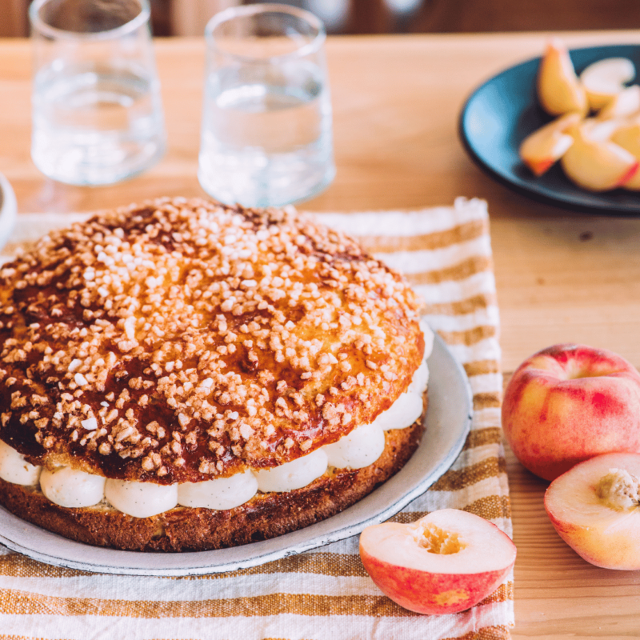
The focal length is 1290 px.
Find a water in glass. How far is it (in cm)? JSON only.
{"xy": [266, 135], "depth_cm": 77.1}
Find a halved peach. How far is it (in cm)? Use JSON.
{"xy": [437, 560], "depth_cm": 56.2}
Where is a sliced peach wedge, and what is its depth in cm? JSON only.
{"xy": [559, 82], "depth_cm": 82.7}
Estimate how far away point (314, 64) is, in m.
0.761
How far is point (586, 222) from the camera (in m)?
0.794
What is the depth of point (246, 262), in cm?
63.1
